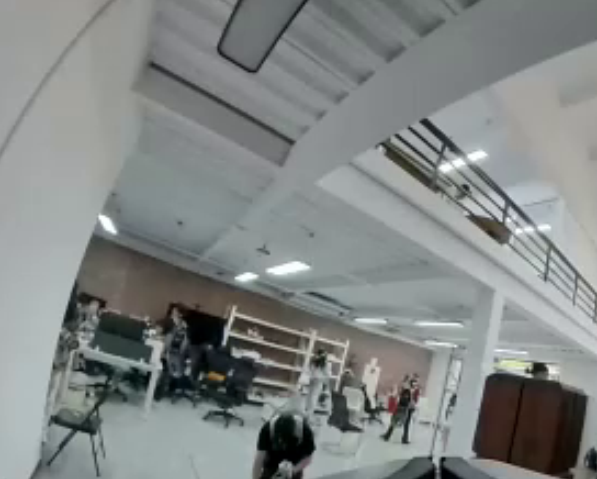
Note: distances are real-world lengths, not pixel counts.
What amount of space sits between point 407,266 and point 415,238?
146.4cm

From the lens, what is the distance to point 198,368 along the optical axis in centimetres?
625.1

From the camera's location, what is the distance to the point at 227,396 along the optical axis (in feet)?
18.326

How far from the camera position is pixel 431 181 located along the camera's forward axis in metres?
3.232

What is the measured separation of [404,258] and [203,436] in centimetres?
372.2

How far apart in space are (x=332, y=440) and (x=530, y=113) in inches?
252.24

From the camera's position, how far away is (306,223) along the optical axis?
4.018m

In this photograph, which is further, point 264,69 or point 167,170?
point 167,170

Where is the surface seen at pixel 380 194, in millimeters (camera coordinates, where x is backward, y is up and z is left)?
(-2680, 378, -645)

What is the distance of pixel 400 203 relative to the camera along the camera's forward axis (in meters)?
2.750

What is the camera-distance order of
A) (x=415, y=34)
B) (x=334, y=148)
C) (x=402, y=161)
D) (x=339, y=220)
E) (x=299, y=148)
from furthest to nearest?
(x=339, y=220) → (x=402, y=161) → (x=299, y=148) → (x=334, y=148) → (x=415, y=34)

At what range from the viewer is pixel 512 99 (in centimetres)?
390.0

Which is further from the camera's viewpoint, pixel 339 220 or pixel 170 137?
pixel 339 220

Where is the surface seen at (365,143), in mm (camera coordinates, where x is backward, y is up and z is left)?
(-1750, 511, -329)

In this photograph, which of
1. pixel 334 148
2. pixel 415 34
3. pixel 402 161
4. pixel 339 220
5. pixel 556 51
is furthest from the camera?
pixel 339 220

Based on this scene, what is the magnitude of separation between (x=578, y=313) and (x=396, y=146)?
3953 millimetres

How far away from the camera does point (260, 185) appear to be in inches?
136.78

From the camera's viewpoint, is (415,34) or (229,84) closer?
(415,34)

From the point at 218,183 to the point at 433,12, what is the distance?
2.874 meters

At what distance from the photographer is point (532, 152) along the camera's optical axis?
4.158 meters

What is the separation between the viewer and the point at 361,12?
136.1 centimetres

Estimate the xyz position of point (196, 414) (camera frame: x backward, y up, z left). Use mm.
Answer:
(-5431, -2817, 1883)

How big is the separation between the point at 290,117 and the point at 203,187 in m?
1.984
